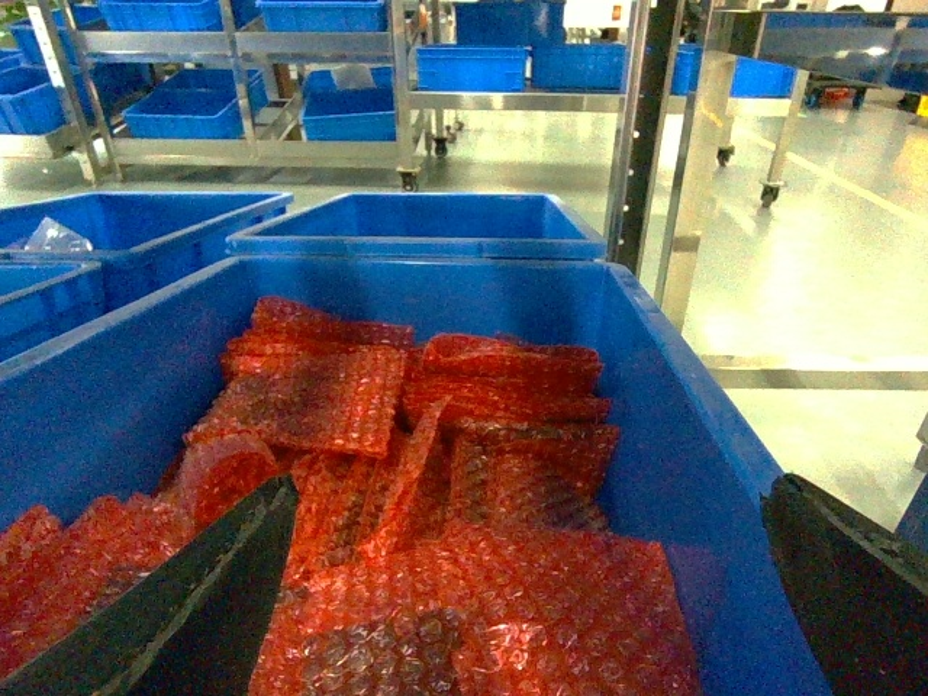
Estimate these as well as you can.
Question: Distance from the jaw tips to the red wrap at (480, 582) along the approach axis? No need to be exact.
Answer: 9 centimeters.

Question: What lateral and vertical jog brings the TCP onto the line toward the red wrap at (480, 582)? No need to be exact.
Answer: Left by 1 centimeter and down by 13 centimeters.

